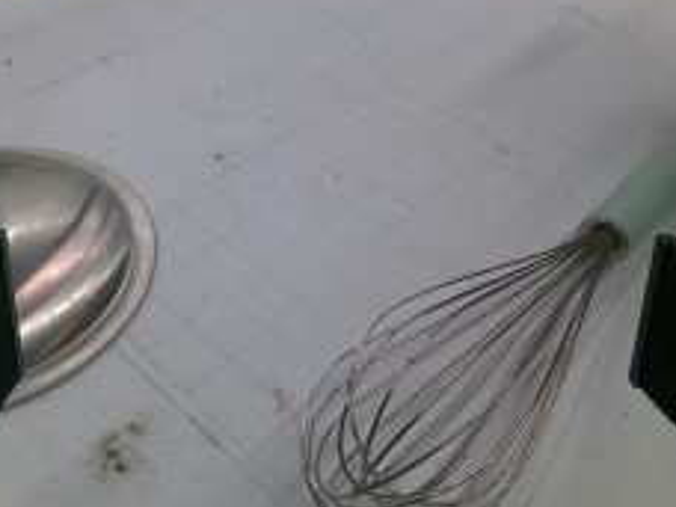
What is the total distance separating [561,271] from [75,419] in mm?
200

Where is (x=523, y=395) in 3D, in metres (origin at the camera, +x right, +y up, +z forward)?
(0.064, -0.050, 0.237)

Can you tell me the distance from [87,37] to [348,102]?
17.2cm

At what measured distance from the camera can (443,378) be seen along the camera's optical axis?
238mm

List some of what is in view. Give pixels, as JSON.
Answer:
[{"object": "whisk wires", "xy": [434, 413]}]

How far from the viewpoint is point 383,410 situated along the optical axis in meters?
0.225

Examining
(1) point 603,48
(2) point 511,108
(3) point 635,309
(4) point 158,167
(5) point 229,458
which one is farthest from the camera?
(1) point 603,48

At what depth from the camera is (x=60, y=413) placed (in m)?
0.208

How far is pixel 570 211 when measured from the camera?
0.313m

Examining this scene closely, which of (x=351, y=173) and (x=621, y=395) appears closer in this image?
(x=621, y=395)

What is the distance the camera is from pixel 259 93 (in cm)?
35.7

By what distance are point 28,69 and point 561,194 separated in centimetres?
29.6

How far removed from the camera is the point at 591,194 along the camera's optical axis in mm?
324

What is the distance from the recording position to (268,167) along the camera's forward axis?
12.24 inches

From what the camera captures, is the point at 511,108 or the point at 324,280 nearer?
the point at 324,280

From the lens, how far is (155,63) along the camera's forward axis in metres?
0.368

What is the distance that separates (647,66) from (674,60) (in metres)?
0.025

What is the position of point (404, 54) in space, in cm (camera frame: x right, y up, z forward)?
(4.0, 12.5, 40.4)
